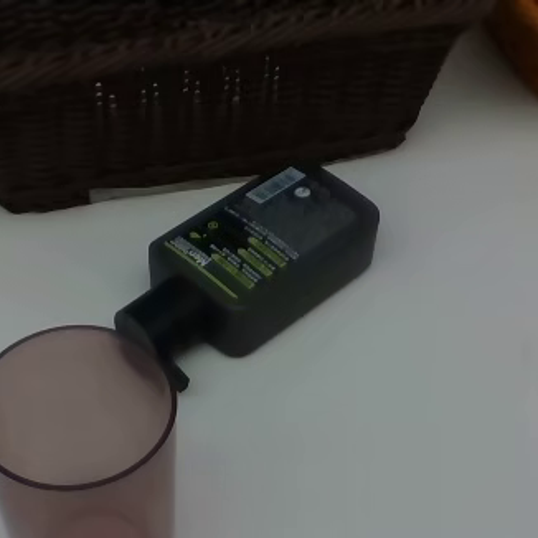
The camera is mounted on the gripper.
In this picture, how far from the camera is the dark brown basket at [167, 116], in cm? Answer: 49.6 centimetres
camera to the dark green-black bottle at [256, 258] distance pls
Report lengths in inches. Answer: 18.0 inches
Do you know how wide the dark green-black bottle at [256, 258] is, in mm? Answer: 68 millimetres
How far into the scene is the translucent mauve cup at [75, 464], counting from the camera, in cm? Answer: 39.2 centimetres
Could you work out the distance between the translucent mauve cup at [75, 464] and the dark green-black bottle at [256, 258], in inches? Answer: 5.3 inches
